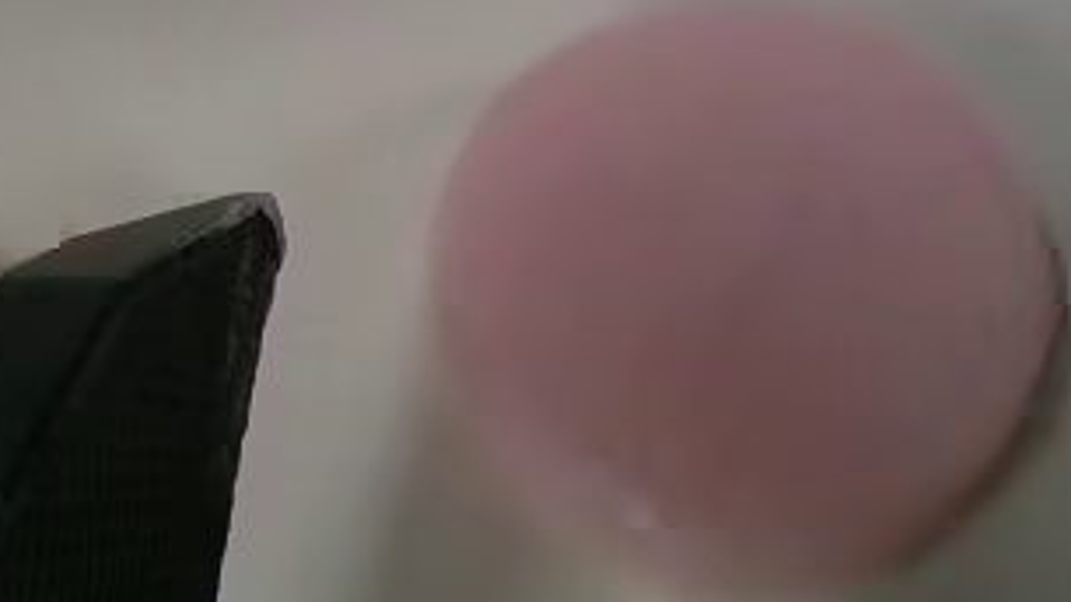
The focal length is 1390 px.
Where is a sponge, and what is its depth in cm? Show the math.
Position in the image: (750, 285)
Opposite edges: (458, 154), (1019, 426)
Span in pixels = √((1019 − 458)² + (426 − 154)²) = 623 px
Physical span ≈ 5.7 cm
Depth = focal length × physical span ÷ span in pixels = 1390 × 5.7 ÷ 623 = 12.7 cm
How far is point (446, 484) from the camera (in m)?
0.119
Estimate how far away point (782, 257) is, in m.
0.124
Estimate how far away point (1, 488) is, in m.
0.061
